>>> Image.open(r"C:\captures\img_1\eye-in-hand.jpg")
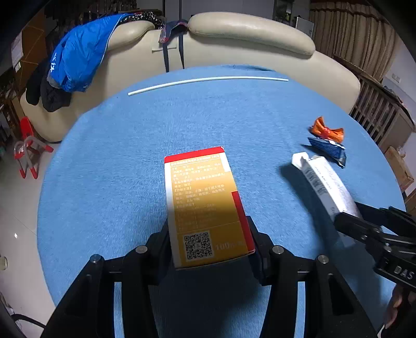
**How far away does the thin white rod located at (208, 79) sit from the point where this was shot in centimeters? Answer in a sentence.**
It's about 39.2cm away.

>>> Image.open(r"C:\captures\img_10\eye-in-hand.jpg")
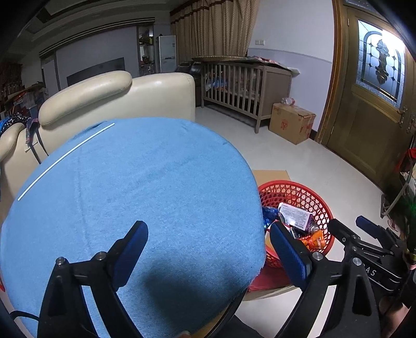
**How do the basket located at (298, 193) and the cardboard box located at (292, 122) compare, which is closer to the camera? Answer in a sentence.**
The basket is nearer the lens.

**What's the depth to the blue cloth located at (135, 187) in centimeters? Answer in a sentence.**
It's about 32.5cm away.

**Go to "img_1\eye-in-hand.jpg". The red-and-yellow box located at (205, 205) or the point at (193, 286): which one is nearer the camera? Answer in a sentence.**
That would be the red-and-yellow box located at (205, 205).

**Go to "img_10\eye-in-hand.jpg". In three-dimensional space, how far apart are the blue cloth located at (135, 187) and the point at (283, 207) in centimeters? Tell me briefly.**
About 38.5cm apart.

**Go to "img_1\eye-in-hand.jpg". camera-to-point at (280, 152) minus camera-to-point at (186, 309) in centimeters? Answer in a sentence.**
It's 11.7cm deeper.

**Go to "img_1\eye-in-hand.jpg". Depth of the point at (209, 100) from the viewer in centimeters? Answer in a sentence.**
That's 31.1cm.

